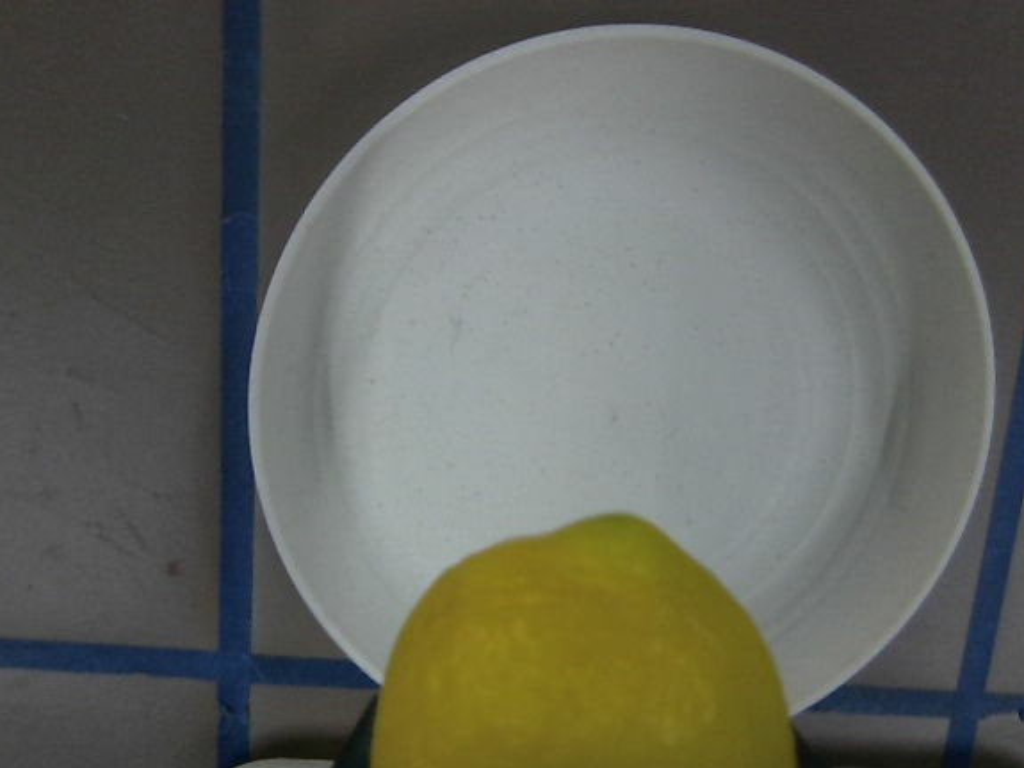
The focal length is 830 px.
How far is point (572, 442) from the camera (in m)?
0.27
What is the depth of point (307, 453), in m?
0.26
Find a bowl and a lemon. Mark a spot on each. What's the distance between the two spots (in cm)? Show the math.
Bowl: pixel (631, 268), depth ≈ 25.6 cm
Lemon: pixel (583, 702), depth ≈ 11.3 cm
Gap across the image ≈ 9.2 cm
Depth gap = 25.6 − 11.3 = 14.3 cm
Distance = √(gap across the image² + depth gap²) = √(9.2² + 14.3²) = 17.0 cm
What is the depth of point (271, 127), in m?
0.25
